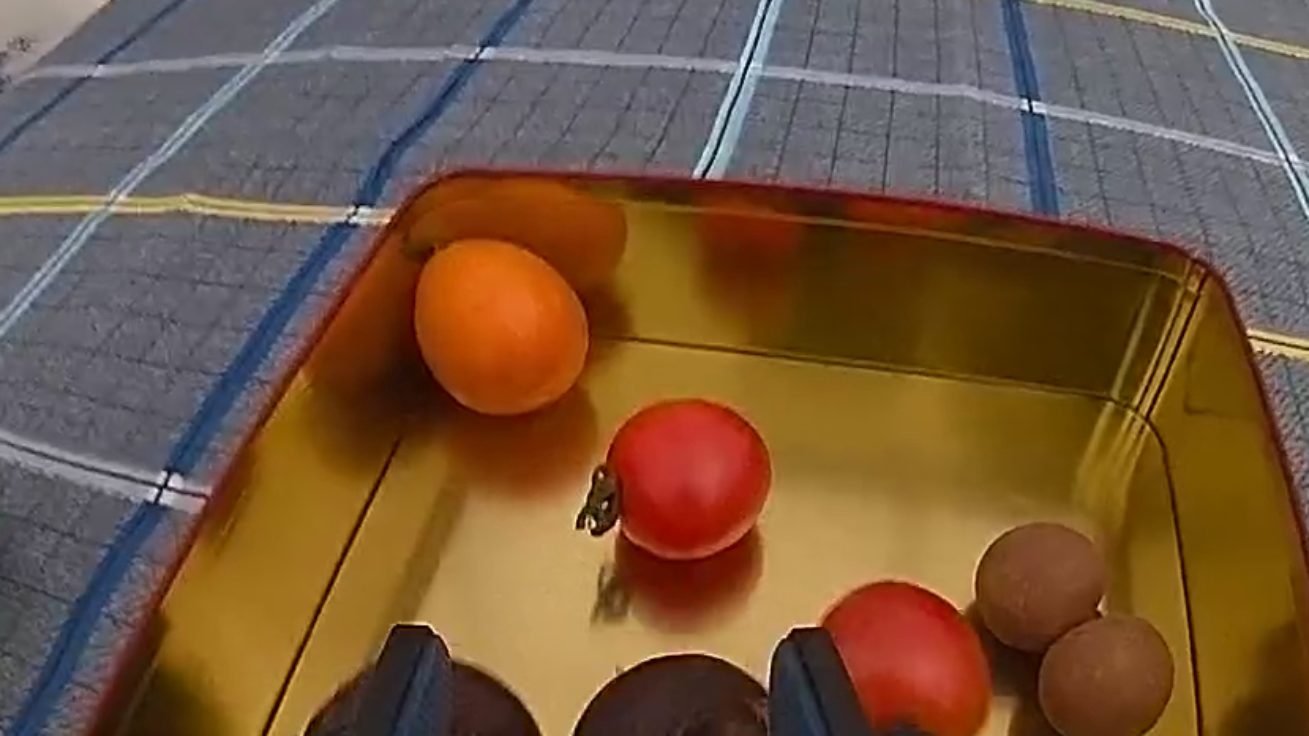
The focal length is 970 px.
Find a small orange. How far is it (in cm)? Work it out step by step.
Position in the image: (498, 319)
Edge pixels: (416, 326), (588, 326)
Apparent span = 588 - 416 = 172 px
True span ≈ 3.7 cm
Distance from the camera = focal length * true span / apparent span = 970 * 3.7 / 172 = 20.9 cm
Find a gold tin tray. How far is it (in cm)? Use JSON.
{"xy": [945, 376], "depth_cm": 22.0}
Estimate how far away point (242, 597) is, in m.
0.16
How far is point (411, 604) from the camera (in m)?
0.19
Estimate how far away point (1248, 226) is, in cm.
25.6
